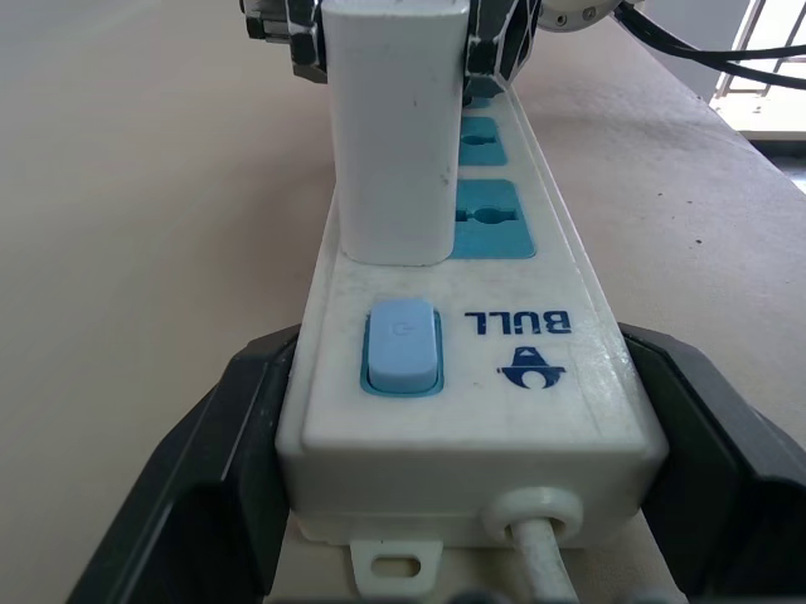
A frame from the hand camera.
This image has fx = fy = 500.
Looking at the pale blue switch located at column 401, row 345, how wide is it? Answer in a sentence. A grasp on the pale blue switch located at column 401, row 345 requires a jaw opening of about 12mm.
